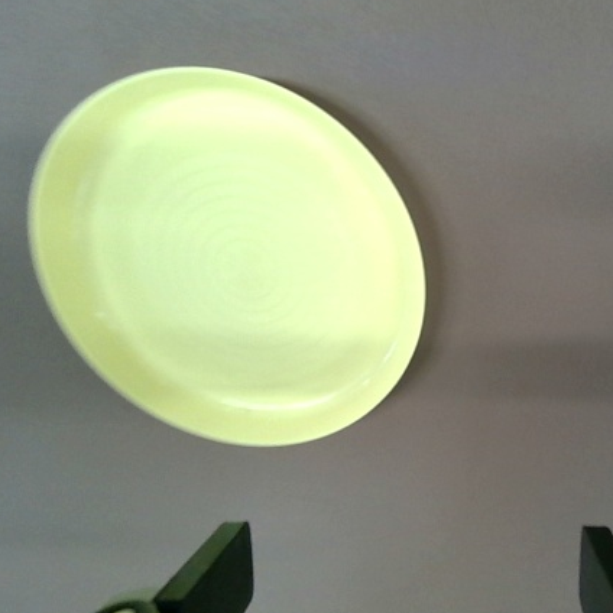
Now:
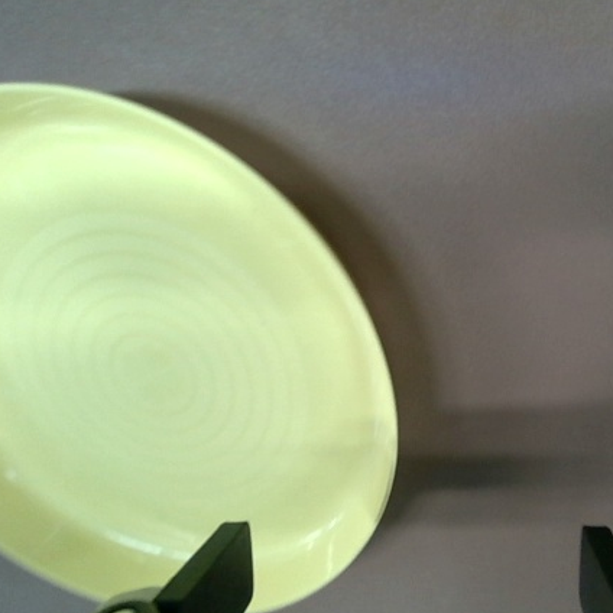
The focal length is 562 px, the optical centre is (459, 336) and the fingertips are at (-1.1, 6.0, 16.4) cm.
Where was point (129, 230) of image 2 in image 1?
[249, 167]
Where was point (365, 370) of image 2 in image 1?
[405, 285]
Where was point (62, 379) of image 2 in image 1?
[175, 266]
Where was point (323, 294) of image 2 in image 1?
[385, 228]
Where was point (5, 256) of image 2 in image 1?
[152, 175]
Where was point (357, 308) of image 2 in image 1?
[410, 241]
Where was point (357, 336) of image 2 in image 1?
[405, 260]
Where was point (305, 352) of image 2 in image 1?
[364, 266]
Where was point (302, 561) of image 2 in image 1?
[327, 414]
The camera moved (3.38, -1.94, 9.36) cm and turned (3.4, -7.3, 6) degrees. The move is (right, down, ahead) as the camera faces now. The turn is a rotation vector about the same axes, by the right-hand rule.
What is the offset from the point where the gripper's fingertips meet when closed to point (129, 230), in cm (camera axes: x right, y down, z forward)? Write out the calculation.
Same point in image 1: (249, 167)
Lens distortion: small
With the camera's turn undone = (249, 167) rotated by (-3.4, 7.3, -6) degrees = (316, 226)
Shift in x = 316 - 129 = 187 px
Pixels from centre = 316 - 459 = -143 px
Depth = (focal length * move right - pixels from centre * move ahead) / shift = (562 * 3.38 - (-143) * 9.36) / 187 = (1899.56 - (-1338.48)) / 187 = 3238.04 / 187 = 17.3 cm
Right of the camera = (x - centre x) * depth / focal length = (129 - 459) * 17.3 / 562 = -10.2 cm
Down from the camera = (y - centre y) * depth / focal length = (230 - 336) * 17.3 / 562 = -3.3 cm
From the fingertips = (right, down, depth) - fingertips = (-10.2, -3.3, 17.3) - (-1.1, 6.0, 16.4) = (-9.1, -9.3, 0.9) cm
Would the fingertips close on that exact spot? no
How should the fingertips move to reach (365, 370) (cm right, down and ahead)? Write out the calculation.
Same point in image 1: (405, 285)
Lens distortion: small
With the camera's turn undone = (405, 285) rotated by (-3.4, 7.3, -6) degrees = (473, 321)
Shift in x = 473 - 365 = 108 px
Pixels from centre = 473 - 459 = 14 px
Depth = (focal length * move right - pixels from centre * move ahead) / shift = (562 * 3.38 - 14 * 9.36) / 108 = (1899.56 - 131.04) / 108 = 1768.52 / 108 = 16.4 cm
Right of the camera = (x - centre x) * depth / focal length = (365 - 459) * 16.4 / 562 = -2.7 cm
Down from the camera = (y - centre y) * depth / focal length = (370 - 336) * 16.4 / 562 = 1.0 cm
From the fingertips = (right, down, depth) - fingertips = (-2.7, 1.0, 16.4) - (-1.1, 6.0, 16.4) = (-1.6, -5.0, 0.0) cm
Would the fingertips close on that exact spot? no
